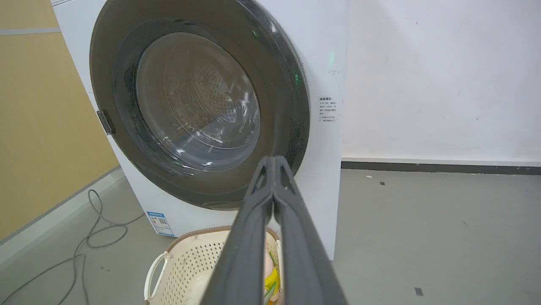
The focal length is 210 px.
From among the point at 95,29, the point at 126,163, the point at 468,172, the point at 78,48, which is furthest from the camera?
the point at 468,172

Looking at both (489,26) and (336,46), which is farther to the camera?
(489,26)

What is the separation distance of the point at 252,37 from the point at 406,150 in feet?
2.866

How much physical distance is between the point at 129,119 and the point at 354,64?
0.770 m

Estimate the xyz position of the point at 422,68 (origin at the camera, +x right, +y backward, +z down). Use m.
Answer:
(0.566, -0.743, -0.306)

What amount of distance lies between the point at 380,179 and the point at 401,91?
0.385m

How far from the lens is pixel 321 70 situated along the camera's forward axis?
0.353 metres

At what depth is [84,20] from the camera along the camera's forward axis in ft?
1.356

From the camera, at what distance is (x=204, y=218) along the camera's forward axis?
629mm

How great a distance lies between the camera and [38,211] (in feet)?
2.727

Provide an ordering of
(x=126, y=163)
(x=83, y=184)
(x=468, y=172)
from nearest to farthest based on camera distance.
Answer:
(x=126, y=163) → (x=468, y=172) → (x=83, y=184)

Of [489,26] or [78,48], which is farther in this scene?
[489,26]

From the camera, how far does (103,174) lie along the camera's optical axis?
1099 millimetres

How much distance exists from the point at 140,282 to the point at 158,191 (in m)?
0.294

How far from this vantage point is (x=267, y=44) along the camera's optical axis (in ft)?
1.055

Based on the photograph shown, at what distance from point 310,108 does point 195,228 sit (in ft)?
1.741

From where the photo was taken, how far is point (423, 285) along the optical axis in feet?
1.741

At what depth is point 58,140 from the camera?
88.6cm

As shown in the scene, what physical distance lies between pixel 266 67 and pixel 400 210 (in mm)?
744

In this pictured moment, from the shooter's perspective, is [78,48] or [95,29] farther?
[78,48]

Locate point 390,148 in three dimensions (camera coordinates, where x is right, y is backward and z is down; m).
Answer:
(0.540, -0.913, -0.014)

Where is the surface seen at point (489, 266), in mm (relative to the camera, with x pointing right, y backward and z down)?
(625, -542, 325)

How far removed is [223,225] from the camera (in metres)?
0.622
